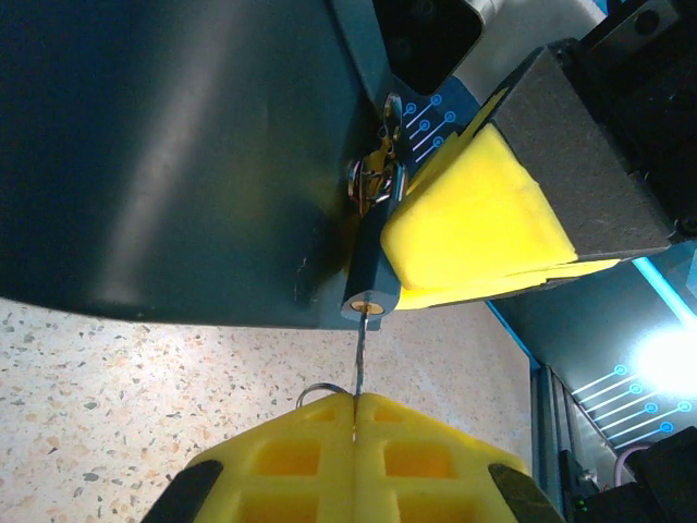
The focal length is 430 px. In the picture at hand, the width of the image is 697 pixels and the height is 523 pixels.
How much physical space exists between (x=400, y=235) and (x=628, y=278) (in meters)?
0.68

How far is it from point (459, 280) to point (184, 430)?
14.9cm

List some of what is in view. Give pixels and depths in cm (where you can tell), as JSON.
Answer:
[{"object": "key", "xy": [359, 354]}, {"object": "padlock", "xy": [368, 266], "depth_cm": 10.0}, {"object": "box", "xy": [163, 163]}]

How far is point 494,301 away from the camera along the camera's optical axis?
0.72m

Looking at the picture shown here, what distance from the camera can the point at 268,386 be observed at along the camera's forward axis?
9.34 inches

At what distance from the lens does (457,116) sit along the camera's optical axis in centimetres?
68.8

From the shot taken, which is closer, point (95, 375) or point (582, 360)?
point (95, 375)

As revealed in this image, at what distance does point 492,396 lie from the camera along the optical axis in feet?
1.53

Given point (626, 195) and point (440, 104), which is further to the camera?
point (440, 104)

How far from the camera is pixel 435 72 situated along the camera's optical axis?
6.27 inches

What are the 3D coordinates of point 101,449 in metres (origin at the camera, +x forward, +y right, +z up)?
(0.158, -0.093, -0.071)

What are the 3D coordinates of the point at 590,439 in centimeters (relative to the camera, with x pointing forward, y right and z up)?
(64.1, 37.0, -27.3)

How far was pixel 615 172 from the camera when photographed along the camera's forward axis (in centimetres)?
10.7

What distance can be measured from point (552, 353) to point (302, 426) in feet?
2.38

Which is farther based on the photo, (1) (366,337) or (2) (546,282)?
(1) (366,337)

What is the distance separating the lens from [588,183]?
0.10 m

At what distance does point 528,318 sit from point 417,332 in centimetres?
36.8

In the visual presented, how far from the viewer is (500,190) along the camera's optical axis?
9.4cm
